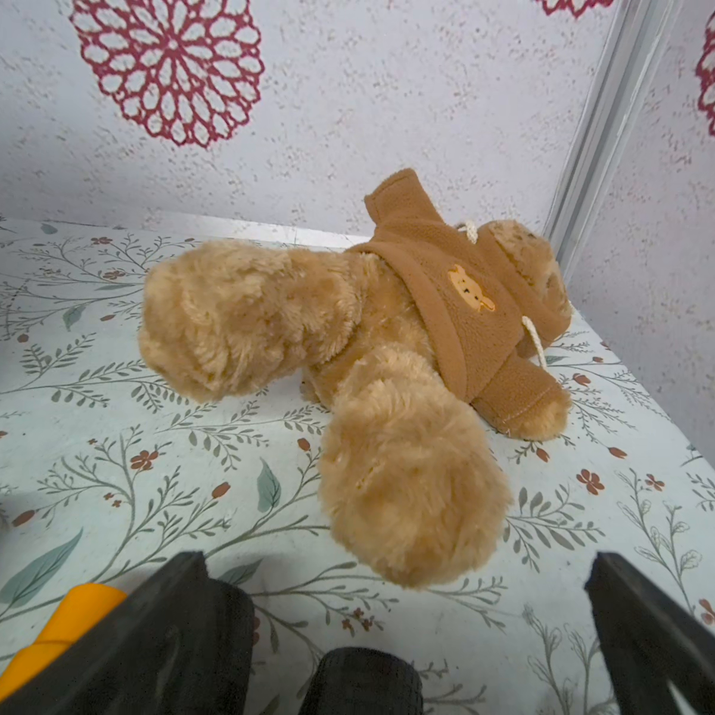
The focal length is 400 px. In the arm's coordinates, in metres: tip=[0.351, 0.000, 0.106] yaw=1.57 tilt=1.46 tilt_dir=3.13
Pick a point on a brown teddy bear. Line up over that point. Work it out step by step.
Brown teddy bear: at (409, 323)
Where the gripper would land: (379, 684)
Gap right in the image ≈ 0.007 m
Gap up in the image ≈ 0.147 m
Image right, in the arm's axes = (cos(yaw), sin(yaw)) = (cos(1.57), sin(1.57)) = (0.001, 1.000)
Image up, in the arm's axes = (-sin(yaw), cos(yaw)) = (-1.000, 0.001)
Move = gap right · image right + gap up · image up = 0.007 · (0.001, 1.000) + 0.147 · (-1.000, 0.001) = (-0.147, 0.007) m
New position = tip + move = (0.351, 0.000) + (-0.147, 0.007) = (0.204, 0.007) m
Length of the move = √((-0.147)² + 0.007²) = 0.147 m
Lined up to begin with (within 0.02 m)? 0.147 ≥ 0.02, so no
